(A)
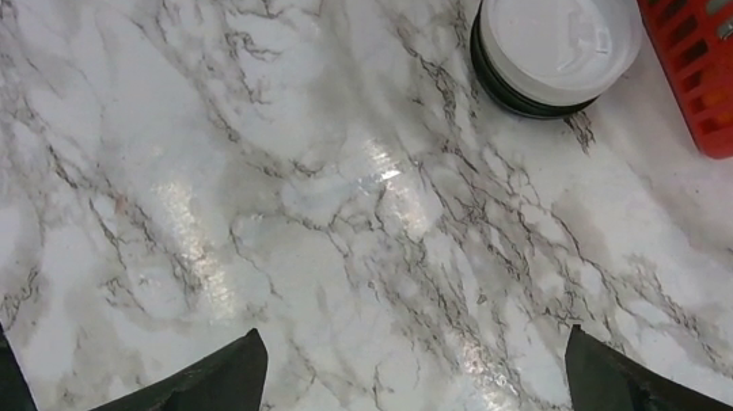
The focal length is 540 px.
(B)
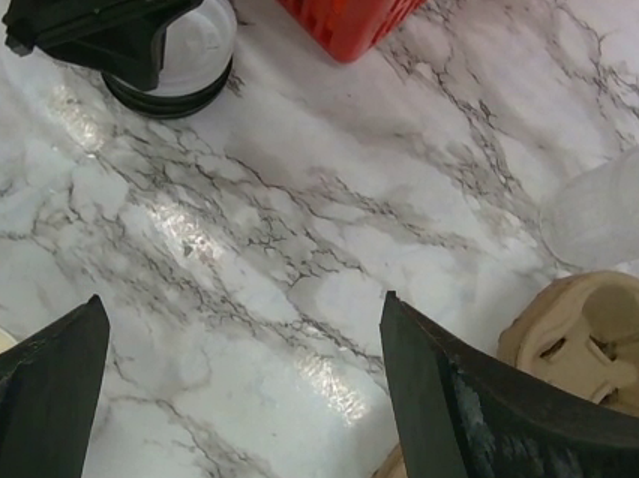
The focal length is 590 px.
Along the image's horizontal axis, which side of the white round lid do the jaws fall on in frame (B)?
Right
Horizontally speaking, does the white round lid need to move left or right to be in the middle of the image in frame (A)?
Left
